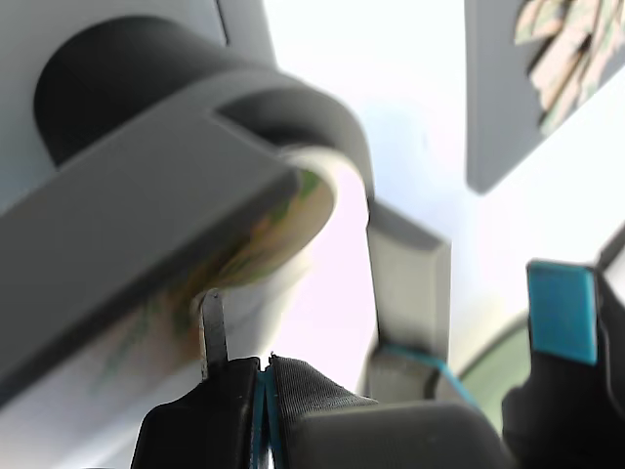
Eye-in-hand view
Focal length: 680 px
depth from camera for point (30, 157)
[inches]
It's about 5.6 inches away.

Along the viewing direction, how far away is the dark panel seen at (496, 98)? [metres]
Around 0.349 metres.

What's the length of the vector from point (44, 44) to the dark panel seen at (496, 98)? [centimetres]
It comes to 27.2 centimetres.

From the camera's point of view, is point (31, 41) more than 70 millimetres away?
yes

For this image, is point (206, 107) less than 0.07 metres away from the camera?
no

